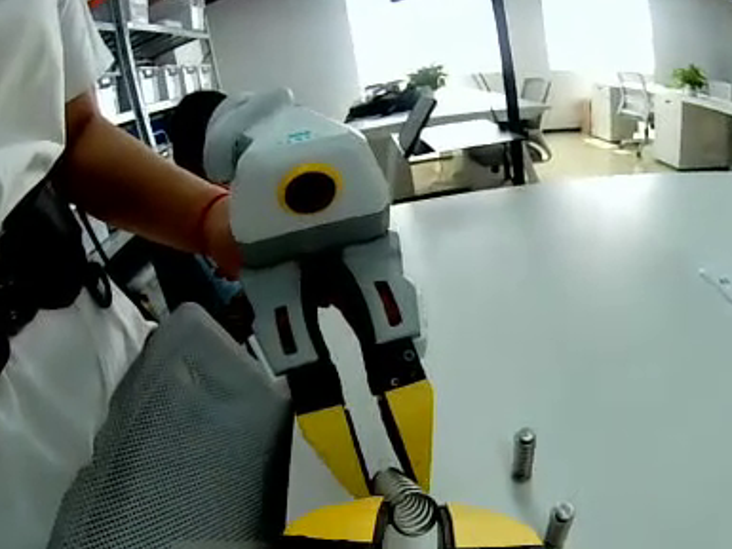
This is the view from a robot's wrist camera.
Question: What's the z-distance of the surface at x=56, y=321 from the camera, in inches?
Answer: Approximately 7 in.

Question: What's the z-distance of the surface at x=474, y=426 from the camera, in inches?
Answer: Approximately 13 in.

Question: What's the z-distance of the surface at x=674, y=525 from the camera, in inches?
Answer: Approximately 7 in.

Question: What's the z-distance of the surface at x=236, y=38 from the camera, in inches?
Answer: Approximately 149 in.

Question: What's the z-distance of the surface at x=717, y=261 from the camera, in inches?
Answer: Approximately 18 in.

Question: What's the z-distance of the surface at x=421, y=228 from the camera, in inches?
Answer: Approximately 28 in.

